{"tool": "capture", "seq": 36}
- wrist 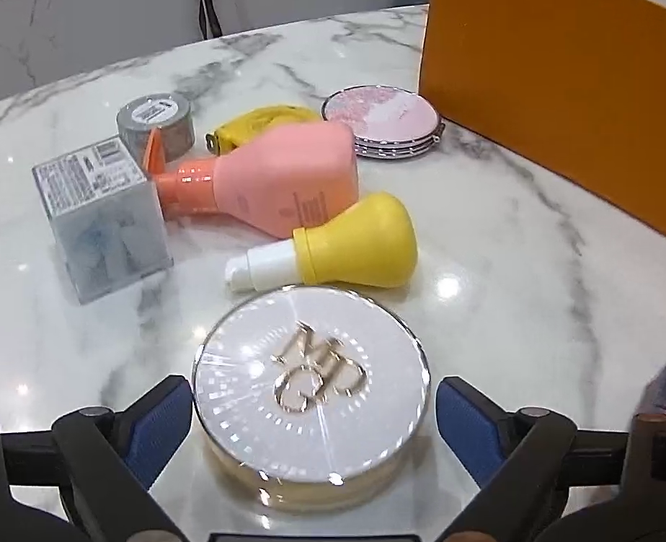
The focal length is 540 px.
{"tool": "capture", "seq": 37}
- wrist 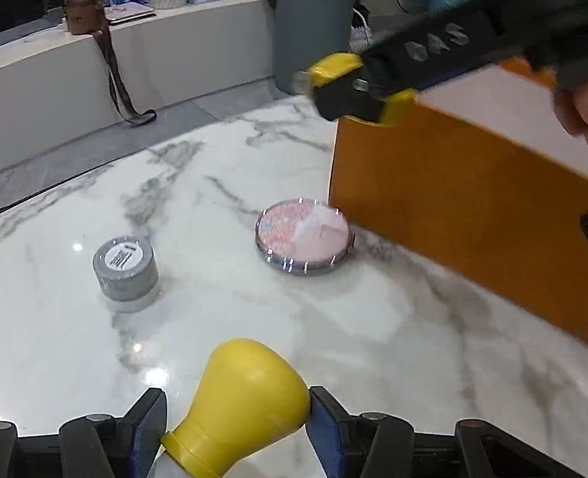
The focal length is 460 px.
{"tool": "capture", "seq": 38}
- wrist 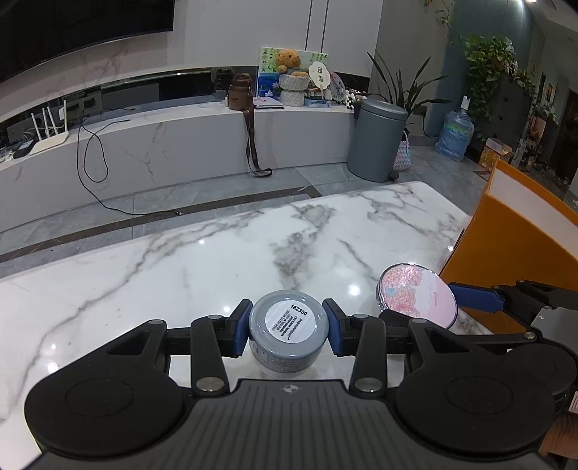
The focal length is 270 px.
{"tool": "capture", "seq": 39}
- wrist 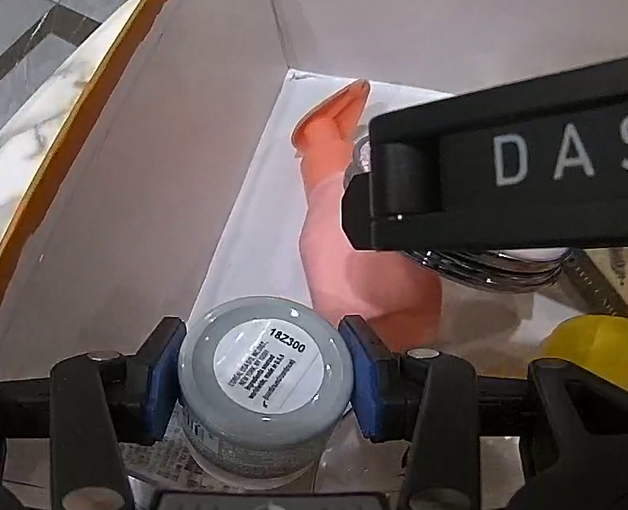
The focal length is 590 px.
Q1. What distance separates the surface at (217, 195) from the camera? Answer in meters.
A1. 0.225

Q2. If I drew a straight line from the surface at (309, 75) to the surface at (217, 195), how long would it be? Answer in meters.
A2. 0.084

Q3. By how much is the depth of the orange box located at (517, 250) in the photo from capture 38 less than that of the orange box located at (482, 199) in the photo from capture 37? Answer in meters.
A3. 0.117

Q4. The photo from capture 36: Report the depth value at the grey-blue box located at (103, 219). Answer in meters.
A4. 0.196

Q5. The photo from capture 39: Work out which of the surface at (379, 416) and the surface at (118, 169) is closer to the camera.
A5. surface at (379, 416)

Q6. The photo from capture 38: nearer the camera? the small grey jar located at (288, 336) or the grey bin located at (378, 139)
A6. small grey jar

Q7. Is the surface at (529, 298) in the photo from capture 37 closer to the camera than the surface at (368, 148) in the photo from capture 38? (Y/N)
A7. Y.

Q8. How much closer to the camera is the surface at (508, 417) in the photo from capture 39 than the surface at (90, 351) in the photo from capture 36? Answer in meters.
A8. 0.100

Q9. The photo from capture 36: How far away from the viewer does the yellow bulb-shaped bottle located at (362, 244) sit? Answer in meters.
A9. 0.204

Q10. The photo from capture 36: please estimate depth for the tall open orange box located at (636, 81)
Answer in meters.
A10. 0.227

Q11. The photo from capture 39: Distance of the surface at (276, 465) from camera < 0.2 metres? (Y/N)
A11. Y.

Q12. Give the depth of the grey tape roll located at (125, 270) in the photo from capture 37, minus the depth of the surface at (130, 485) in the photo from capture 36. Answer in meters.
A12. 0.192

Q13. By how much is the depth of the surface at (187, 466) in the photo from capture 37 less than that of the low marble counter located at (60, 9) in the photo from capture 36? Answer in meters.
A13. 0.899

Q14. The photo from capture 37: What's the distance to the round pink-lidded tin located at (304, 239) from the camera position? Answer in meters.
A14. 0.326

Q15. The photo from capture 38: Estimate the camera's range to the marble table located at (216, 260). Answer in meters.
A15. 0.252

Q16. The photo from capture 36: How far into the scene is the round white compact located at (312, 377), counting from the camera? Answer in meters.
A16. 0.139

